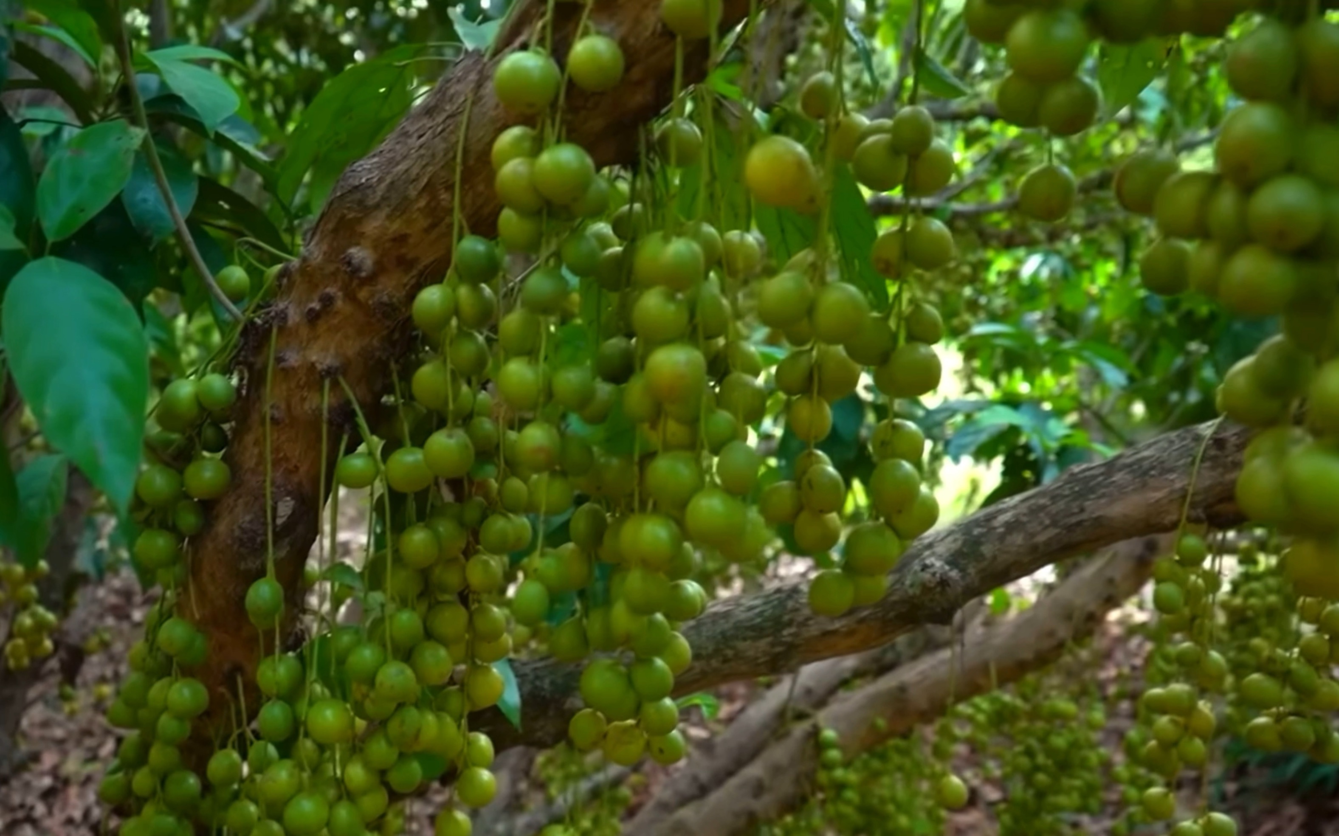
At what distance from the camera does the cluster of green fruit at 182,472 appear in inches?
roughly 32.1 in
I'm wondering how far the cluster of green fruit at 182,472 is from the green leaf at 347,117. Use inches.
roughly 8.5 in
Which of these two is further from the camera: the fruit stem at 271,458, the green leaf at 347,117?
the green leaf
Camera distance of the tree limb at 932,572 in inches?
roughly 40.1 in
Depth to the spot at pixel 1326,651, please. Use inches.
roughly 37.7 in
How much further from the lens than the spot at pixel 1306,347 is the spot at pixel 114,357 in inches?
roughly 4.4 in
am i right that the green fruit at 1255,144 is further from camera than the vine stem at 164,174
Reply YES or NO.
NO
